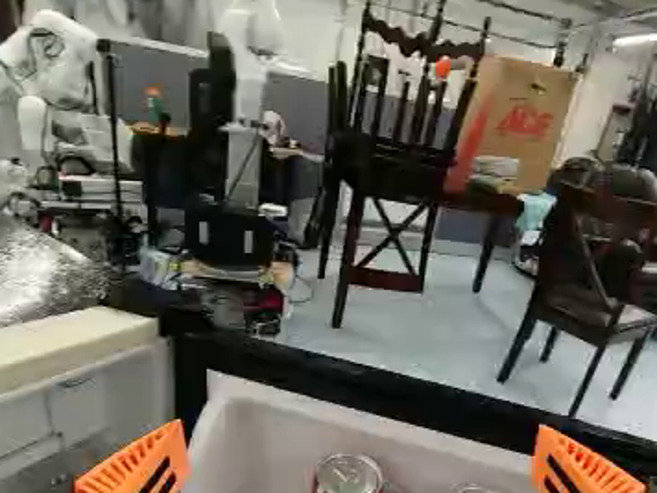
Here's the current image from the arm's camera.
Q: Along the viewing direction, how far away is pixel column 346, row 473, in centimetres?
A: About 32.9 centimetres.
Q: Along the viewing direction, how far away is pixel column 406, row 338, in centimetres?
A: About 224.9 centimetres.
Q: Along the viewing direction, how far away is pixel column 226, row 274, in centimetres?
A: About 173.3 centimetres.
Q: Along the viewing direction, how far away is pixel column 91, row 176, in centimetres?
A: About 234.9 centimetres.
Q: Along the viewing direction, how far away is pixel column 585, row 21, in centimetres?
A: About 727.3 centimetres.
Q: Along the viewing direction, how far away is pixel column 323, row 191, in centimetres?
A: About 267.5 centimetres.
